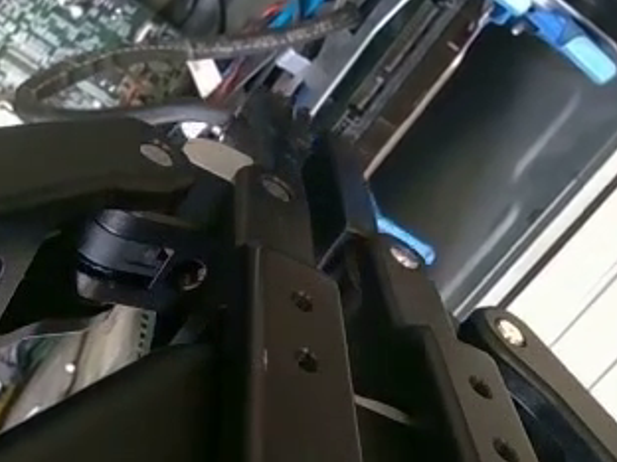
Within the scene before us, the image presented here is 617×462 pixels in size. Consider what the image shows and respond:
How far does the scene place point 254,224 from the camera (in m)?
0.109

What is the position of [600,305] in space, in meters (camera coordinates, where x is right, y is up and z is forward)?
(0.155, -0.039, 0.428)

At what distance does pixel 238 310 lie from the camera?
9.1cm

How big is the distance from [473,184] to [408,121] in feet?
0.188

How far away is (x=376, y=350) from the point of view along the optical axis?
0.111m

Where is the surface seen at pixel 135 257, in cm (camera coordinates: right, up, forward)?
(-2.4, -0.4, 11.0)

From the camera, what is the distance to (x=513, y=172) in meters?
0.253

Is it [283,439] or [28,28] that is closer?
[283,439]

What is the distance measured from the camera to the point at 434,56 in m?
0.212

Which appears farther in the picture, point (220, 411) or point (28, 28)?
point (28, 28)

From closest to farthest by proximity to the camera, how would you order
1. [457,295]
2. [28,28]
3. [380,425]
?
[380,425], [457,295], [28,28]

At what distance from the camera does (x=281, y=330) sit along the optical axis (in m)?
0.088

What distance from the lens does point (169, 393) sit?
0.270ft

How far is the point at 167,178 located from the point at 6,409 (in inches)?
12.55

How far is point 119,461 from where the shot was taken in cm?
7.1

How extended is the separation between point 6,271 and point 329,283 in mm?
40

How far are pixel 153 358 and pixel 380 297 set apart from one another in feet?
0.133

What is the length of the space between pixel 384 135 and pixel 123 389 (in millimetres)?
152

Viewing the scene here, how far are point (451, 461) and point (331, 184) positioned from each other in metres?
0.065

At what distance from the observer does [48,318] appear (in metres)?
0.109

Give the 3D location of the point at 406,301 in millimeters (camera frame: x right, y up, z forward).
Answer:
(14, -10, 116)

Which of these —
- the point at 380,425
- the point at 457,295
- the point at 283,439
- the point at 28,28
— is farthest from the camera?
the point at 28,28
